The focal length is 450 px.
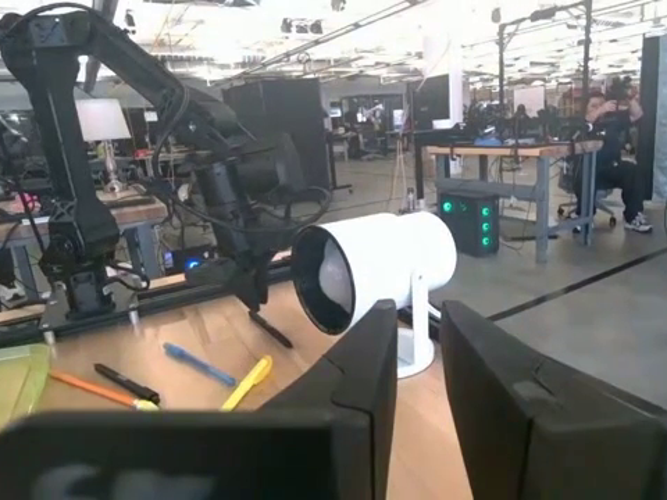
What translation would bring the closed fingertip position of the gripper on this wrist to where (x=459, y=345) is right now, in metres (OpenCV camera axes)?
(0.004, 0.001, -0.023)

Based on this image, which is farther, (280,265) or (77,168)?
(280,265)

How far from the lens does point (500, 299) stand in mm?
2707

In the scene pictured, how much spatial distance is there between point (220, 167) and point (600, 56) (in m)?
4.52

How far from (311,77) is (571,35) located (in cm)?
264.1

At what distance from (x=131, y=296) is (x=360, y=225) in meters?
0.47

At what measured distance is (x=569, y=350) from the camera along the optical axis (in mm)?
2079

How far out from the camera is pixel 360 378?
6.7cm

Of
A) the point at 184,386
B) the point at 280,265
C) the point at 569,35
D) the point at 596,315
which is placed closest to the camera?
the point at 184,386

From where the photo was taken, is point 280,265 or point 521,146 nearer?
point 280,265

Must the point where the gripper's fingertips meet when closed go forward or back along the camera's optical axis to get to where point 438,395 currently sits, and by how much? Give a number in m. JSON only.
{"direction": "forward", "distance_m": 0.322}

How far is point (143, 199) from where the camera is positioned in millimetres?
2039

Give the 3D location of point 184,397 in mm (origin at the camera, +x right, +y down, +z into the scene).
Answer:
(-153, 153, 477)

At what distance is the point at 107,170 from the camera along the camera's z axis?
8.323ft

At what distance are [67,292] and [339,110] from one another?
4637 millimetres

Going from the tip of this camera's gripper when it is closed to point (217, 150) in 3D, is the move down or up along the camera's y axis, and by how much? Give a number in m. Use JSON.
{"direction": "up", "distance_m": 0.139}

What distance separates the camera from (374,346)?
0.08 metres

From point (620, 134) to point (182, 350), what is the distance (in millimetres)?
3781

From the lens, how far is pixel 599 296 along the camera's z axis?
2.62 m

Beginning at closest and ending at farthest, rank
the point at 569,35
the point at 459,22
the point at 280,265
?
the point at 280,265 → the point at 569,35 → the point at 459,22

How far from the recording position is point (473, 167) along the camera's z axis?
3.81 m

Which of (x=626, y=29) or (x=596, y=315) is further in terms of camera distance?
(x=626, y=29)

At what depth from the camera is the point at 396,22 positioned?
4742mm

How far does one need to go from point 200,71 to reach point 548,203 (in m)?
3.87

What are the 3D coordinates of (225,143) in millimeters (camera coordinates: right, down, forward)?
(-129, -129, 554)

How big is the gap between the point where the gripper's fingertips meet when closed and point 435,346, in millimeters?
433

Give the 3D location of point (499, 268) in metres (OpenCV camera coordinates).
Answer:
(1.237, 0.139, 3.220)
